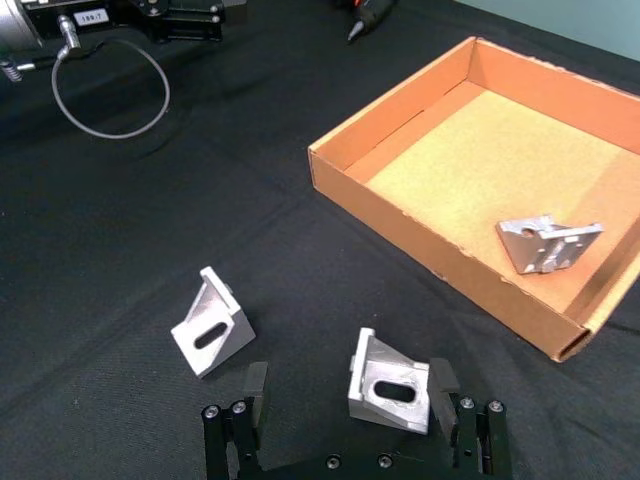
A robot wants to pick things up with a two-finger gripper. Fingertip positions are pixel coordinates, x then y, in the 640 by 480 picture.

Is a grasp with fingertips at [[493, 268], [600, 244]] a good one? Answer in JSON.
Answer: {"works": true}

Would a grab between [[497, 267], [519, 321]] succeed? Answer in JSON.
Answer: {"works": false, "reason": "slips"}

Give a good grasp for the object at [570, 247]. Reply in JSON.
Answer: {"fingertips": [[492, 254], [597, 250]]}

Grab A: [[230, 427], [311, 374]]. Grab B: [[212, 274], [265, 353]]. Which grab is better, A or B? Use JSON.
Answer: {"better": "B", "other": "misses"}

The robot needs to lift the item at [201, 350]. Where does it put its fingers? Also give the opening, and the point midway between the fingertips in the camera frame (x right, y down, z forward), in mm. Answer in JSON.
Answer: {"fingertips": [[211, 401], [221, 262]], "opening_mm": 88, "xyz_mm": [-60, 49, 231]}

